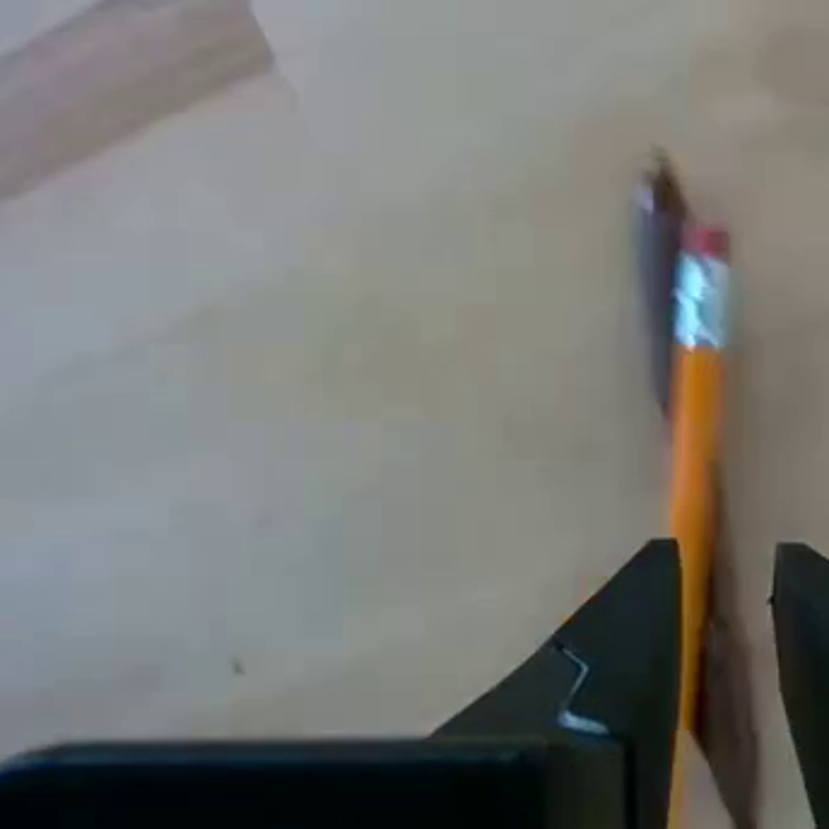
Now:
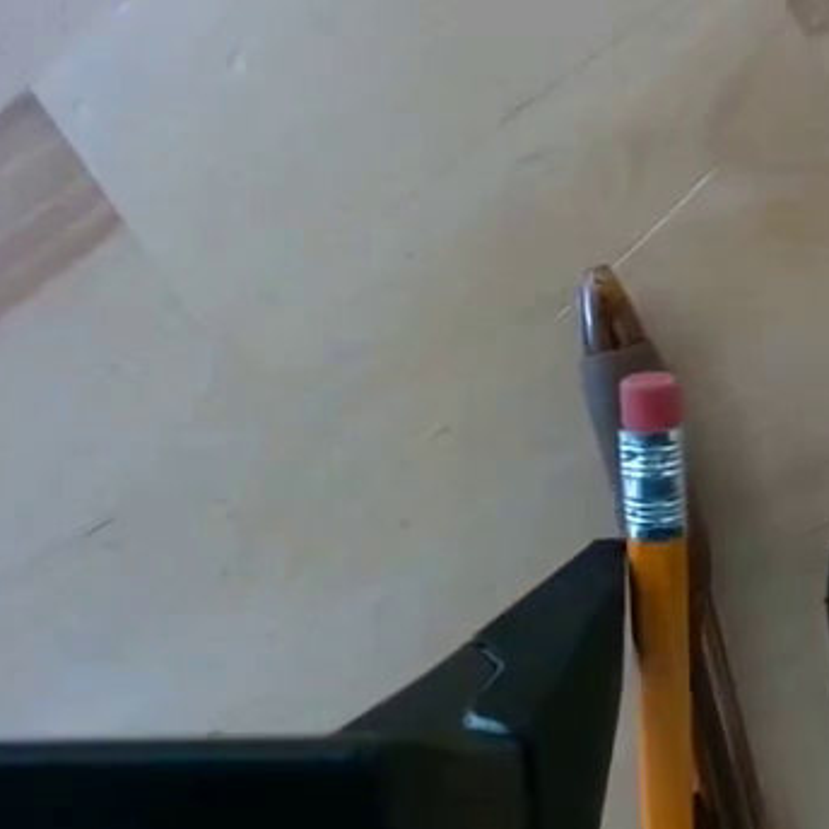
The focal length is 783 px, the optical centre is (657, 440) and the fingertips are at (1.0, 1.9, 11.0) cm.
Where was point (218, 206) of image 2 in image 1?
[361, 59]
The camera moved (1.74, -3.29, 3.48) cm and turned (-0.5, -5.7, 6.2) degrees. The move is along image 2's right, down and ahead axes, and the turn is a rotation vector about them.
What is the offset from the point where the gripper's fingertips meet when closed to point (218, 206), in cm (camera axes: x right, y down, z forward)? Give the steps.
Same point in image 1: (361, 59)
Lens distortion: small
Without the rotation = (361, 59) rotated by (0.5, 5.7, -6.2) degrees = (408, 93)
Parallax in x = 408 − 218 = 190 px
Pixels from centre = 408 − 657 = -249 px
Depth = (focal length × move right − pixels from centre × move ahead) / parallax = (783 × 1.74 − (-249) × 3.48) / 190 = (1362.42 − (-866.52)) / 190 = 2228.94 / 190 = 11.7 cm
Right of the camera = (x − centre x) × depth / focal length = (218 − 657) × 11.7 / 783 = -6.6 cm
Down from the camera = (y − centre y) × depth / focal length = (206 − 440) × 11.7 / 783 = -3.5 cm
Offset = (right, down, depth) − fingertips = (-6.6, -3.5, 11.7) − (1.0, 1.9, 11.0) = (-7.6, -5.4, 0.7) cm
Would the fingertips close on that exact spot? no
